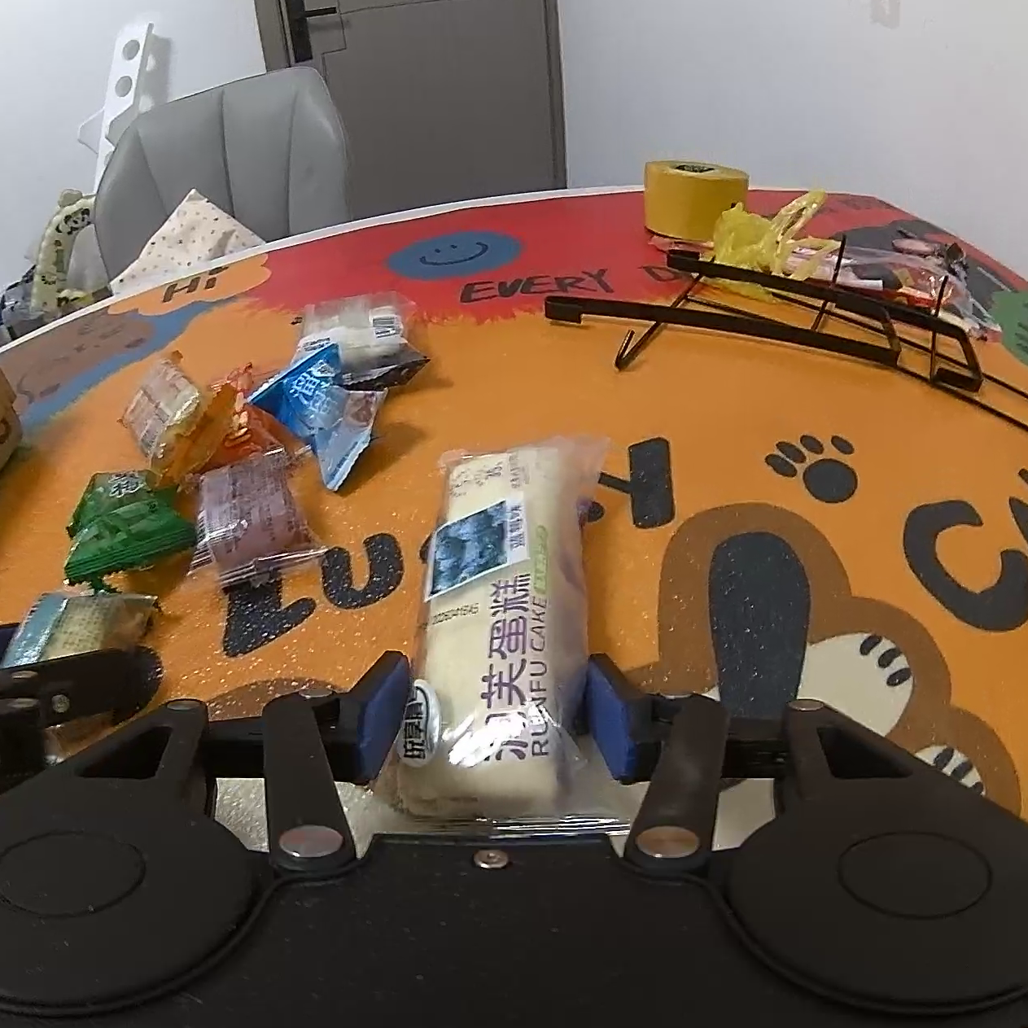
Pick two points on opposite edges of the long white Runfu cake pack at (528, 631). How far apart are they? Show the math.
Actual span ≈ 4.0 cm
Opposite edges: (421, 615), (587, 641)
Span in the image = √((587 - 421)² + (641 - 615)²) = 168 px
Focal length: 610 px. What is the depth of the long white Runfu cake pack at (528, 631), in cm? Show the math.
Depth = focal length × actual span / span in the image = 610 × 4.0 / 168 = 14.5 cm
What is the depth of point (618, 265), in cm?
36.8
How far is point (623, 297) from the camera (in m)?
0.33
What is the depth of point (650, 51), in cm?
100.0
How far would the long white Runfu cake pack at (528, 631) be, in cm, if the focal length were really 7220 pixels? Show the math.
Depth = focal length × actual span / span in the image = 7220 × 4.0 / 168 = 171.9 cm
